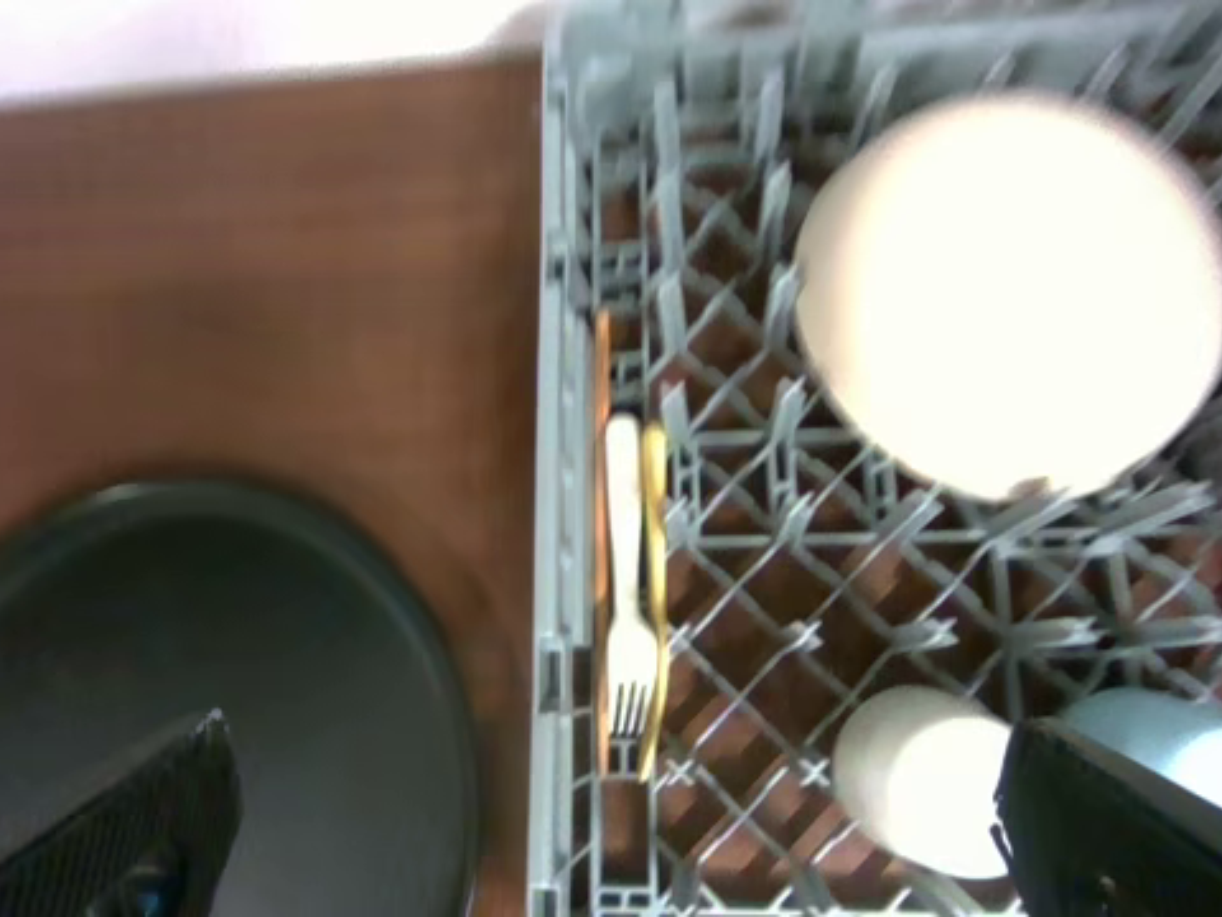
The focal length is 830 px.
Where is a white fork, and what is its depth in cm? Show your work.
Position in the image: (630, 653)
Opposite edges: (628, 413), (632, 737)
Apparent span = √((632 − 628)² + (737 − 413)²) = 324 px
Real span ≈ 16.3 cm
Depth = focal length × real span ÷ apparent span = 830 × 16.3 ÷ 324 = 41.8 cm
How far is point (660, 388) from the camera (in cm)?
45.1
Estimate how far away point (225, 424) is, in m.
0.497
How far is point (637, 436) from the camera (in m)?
0.436
